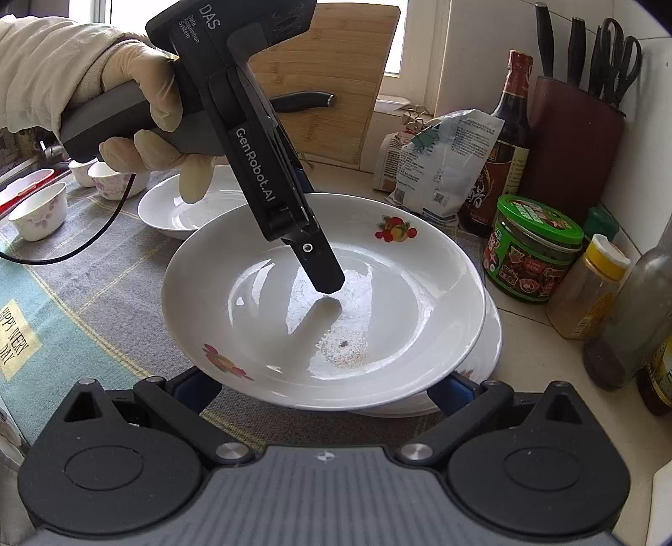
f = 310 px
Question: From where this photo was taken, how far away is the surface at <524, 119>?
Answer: 27.1 cm

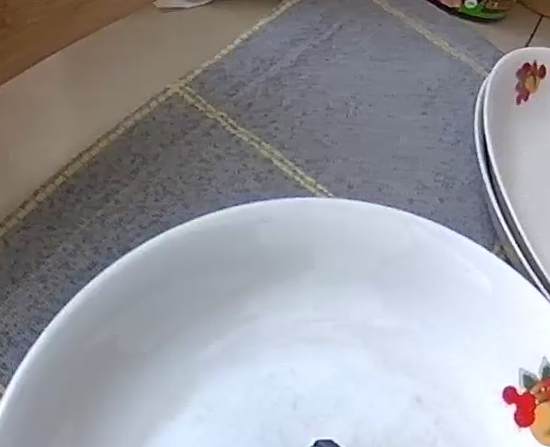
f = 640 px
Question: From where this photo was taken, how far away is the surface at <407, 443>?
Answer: 16.2 cm

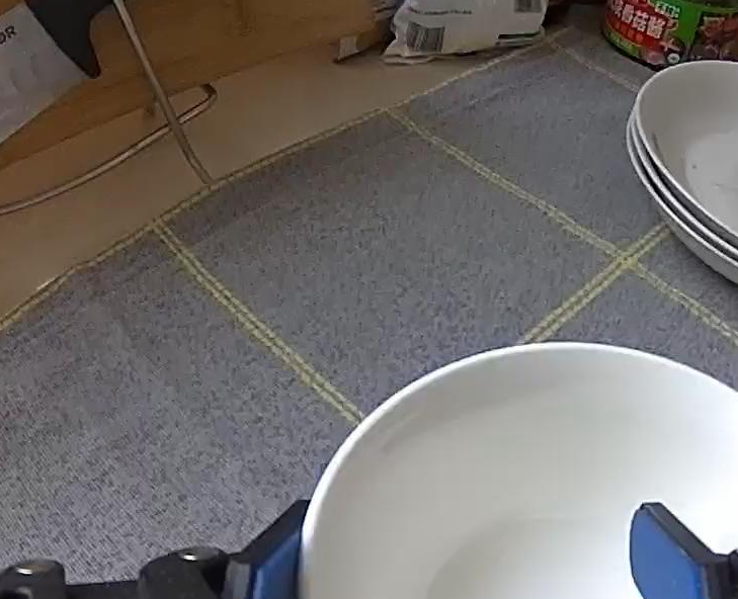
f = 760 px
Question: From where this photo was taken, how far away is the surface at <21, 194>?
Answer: 36.8 cm

